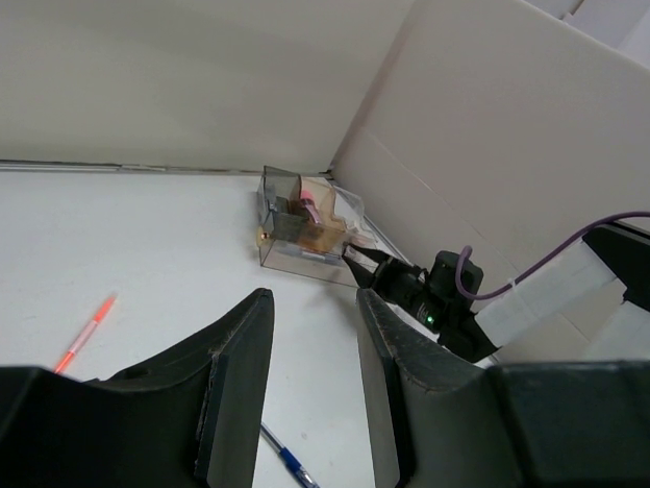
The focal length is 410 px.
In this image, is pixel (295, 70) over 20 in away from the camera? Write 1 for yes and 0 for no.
1
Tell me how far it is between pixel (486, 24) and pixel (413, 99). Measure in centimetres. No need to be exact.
approx. 21 cm
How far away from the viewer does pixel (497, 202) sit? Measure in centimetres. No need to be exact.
approx. 84 cm
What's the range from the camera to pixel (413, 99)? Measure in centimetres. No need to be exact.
approx. 95 cm
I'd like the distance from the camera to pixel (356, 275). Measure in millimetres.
approx. 696 mm
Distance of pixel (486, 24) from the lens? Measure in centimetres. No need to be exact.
approx. 81 cm
